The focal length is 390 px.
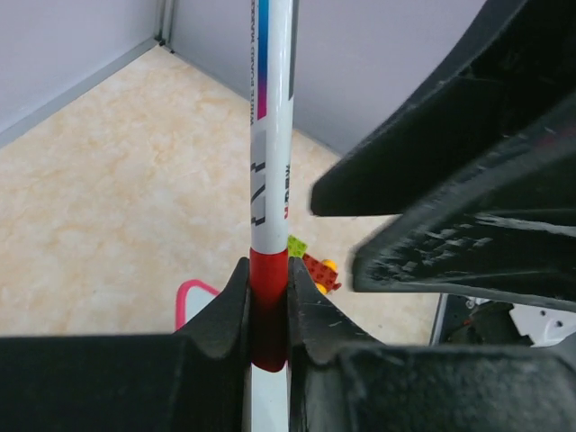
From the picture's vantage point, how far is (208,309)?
3.76 inches

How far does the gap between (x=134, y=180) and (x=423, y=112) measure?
21.39 inches

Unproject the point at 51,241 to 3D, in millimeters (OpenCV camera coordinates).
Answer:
(-313, 34, 499)

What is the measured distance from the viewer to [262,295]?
109 mm

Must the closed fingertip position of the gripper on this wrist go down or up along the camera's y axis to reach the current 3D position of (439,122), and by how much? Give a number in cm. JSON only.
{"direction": "up", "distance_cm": 5.0}

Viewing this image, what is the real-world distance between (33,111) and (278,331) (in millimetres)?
652

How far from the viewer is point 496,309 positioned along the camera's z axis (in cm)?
52.5

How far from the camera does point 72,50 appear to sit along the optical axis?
606 mm

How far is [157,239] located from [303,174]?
0.298 meters

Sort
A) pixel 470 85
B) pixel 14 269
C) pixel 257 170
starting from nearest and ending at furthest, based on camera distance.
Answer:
pixel 257 170
pixel 470 85
pixel 14 269

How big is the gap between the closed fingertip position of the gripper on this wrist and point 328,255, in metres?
0.504

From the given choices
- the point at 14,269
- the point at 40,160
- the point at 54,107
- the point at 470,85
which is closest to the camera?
the point at 470,85

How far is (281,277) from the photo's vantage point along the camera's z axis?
0.359 ft

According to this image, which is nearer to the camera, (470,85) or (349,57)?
(470,85)

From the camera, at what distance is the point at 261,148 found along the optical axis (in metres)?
0.096

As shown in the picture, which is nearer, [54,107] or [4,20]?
[4,20]

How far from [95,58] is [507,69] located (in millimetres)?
717

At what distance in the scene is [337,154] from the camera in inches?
31.40

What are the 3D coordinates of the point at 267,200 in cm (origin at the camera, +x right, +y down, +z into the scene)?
(-0.5, -0.4, 10.0)

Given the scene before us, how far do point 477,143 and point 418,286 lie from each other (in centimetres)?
5.9

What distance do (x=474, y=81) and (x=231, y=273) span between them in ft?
0.321

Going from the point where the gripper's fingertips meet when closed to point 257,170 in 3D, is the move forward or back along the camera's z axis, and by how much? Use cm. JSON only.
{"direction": "back", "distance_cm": 5.1}

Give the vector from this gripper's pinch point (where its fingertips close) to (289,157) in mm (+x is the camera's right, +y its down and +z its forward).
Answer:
(6, -34, -50)

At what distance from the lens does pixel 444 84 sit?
125 mm

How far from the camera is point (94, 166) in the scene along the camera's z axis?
22.80 inches

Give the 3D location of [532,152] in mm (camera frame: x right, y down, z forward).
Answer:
(56, -15, 91)
